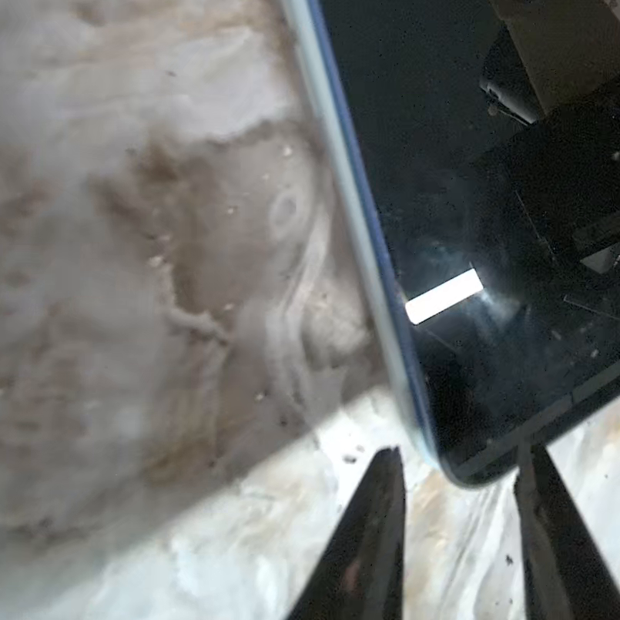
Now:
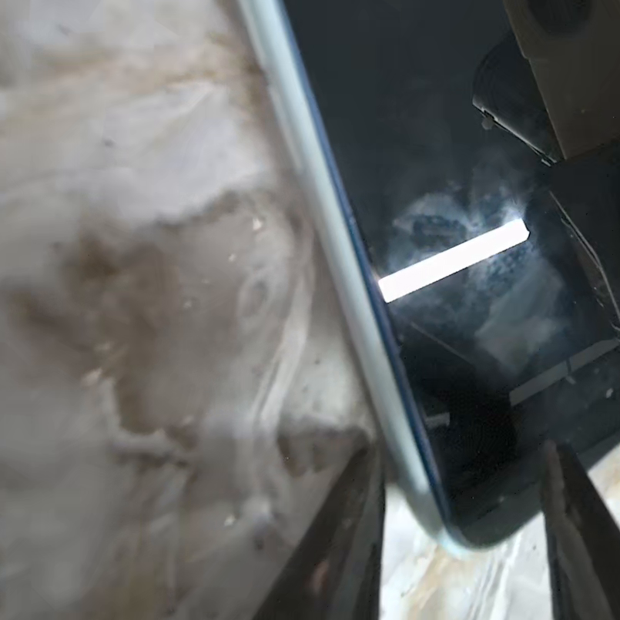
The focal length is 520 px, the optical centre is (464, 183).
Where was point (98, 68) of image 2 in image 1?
[166, 12]
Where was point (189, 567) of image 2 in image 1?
[227, 430]
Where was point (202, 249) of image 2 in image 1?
[243, 167]
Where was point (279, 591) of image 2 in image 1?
on the gripper
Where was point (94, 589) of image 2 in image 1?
[153, 432]
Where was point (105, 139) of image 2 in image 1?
[169, 70]
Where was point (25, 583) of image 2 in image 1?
[103, 417]
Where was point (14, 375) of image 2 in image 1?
[99, 251]
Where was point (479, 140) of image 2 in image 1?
moved
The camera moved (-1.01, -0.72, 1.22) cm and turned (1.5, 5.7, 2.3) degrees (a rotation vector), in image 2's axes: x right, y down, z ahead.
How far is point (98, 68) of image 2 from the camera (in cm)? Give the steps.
In image 1: (166, 12)
Lens distortion: small, but non-square pixels can throw off triangulation
Depth by eye ≈ 6.2 cm
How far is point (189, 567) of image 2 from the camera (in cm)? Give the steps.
In image 1: (227, 430)
Lens distortion: small, but non-square pixels can throw off triangulation
Depth by eye ≈ 8.0 cm
